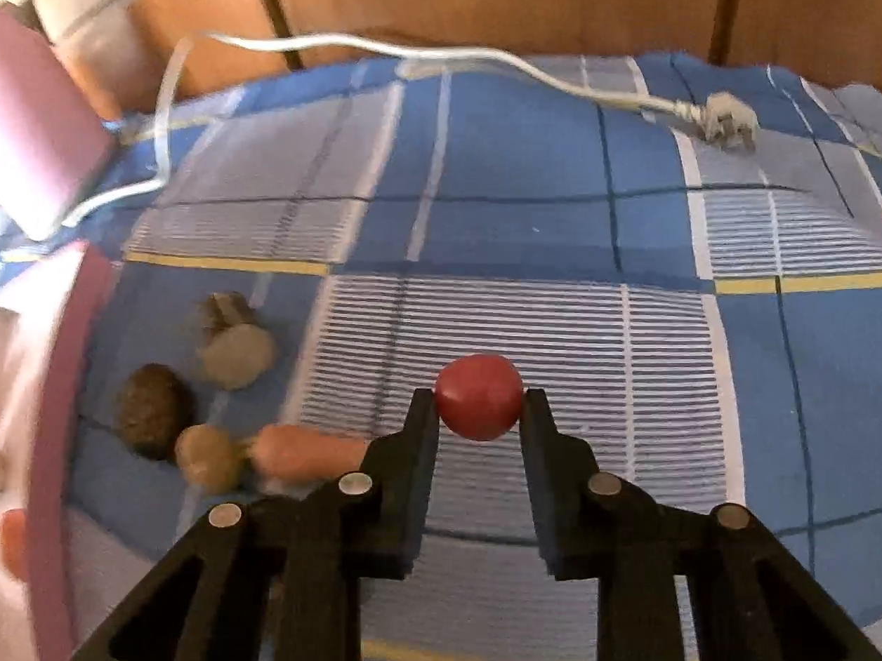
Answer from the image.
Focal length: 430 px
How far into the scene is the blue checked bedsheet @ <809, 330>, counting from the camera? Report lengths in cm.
It's 14.8 centimeters away.
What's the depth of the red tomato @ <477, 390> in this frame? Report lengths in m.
Estimated at 0.109 meters.
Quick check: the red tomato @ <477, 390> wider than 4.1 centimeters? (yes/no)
no
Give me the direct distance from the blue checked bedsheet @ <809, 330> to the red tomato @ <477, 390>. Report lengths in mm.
roughly 151 millimeters
